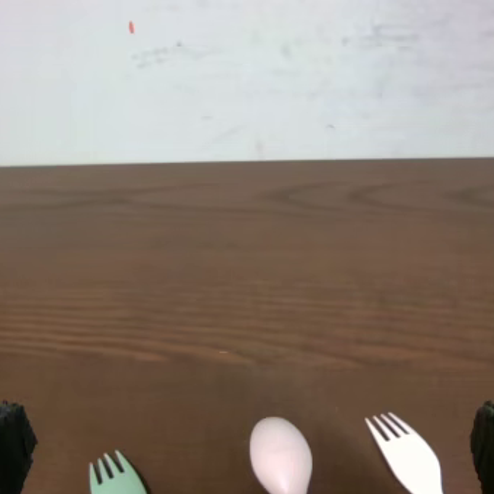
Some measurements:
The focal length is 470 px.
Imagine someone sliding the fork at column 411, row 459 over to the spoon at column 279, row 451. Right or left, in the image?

left

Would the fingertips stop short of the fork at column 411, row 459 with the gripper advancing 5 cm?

yes

